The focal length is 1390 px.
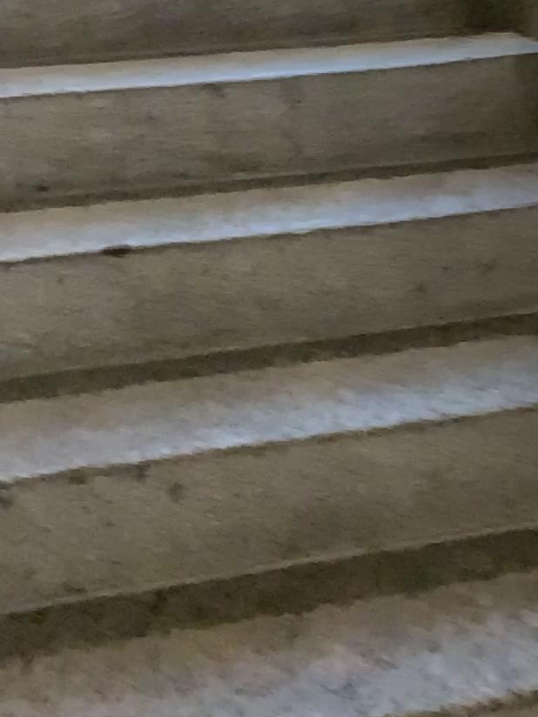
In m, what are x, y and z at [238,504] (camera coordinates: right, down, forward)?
(-0.03, 0.16, 1.52)

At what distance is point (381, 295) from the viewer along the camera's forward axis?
179 cm

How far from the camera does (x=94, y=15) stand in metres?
2.17

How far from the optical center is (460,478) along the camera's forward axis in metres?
1.57

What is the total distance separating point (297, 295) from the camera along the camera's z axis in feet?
5.84

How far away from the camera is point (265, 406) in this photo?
1587 mm

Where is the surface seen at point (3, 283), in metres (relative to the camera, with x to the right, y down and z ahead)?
(-0.32, -0.09, 1.72)

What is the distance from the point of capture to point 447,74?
2.04 metres

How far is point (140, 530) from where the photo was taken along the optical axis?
1.51 metres

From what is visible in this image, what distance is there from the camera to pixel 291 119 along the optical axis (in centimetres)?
200

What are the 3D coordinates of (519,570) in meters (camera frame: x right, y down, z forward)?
(0.27, 0.23, 1.52)

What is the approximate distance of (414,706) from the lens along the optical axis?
4.26 ft
